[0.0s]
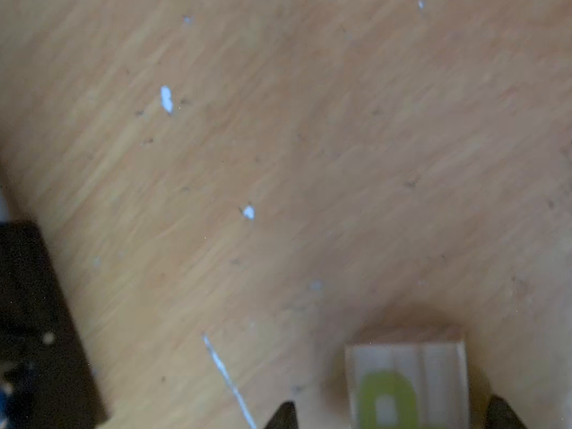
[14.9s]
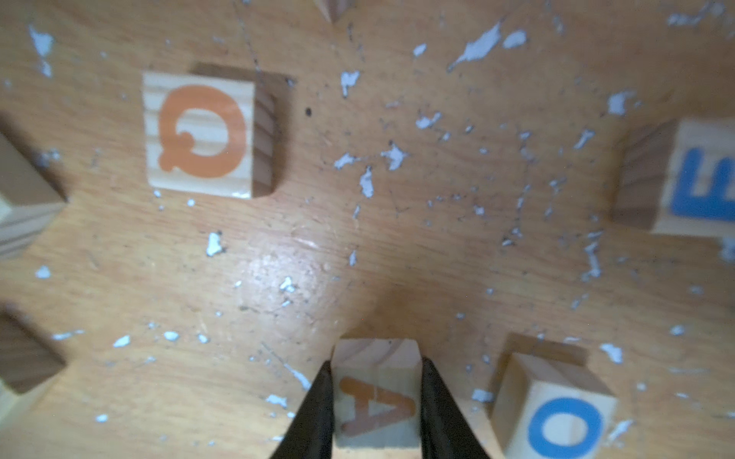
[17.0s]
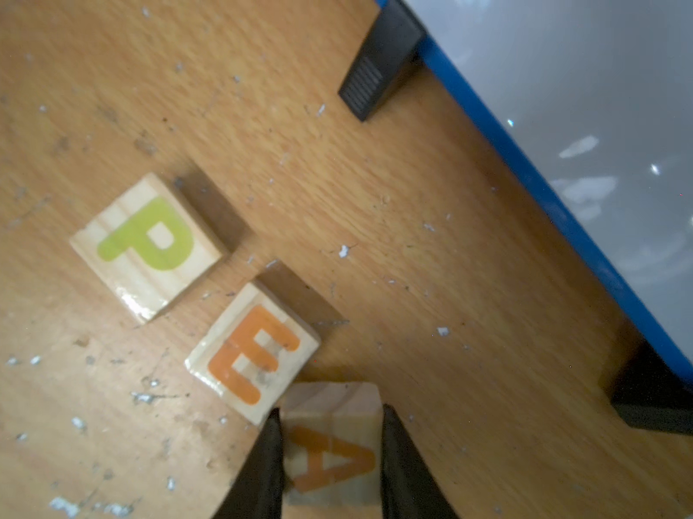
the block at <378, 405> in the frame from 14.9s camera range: 3.2 inches
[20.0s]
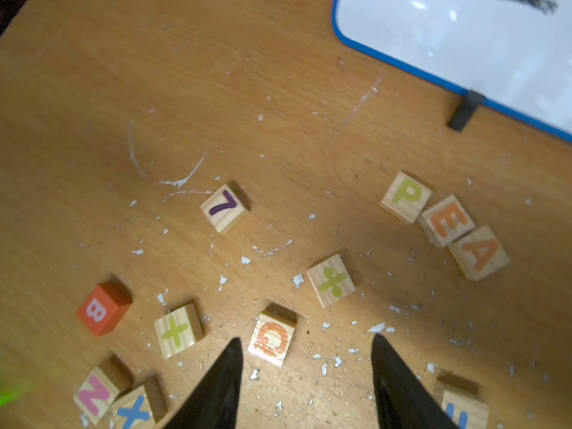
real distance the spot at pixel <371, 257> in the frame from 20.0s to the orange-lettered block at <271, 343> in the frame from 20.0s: 4.0 inches
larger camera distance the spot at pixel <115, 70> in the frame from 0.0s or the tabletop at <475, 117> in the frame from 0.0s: the spot at pixel <115, 70> in the frame from 0.0s
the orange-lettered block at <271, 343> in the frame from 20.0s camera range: 7.4 inches
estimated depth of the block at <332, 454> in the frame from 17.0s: 3.2 inches
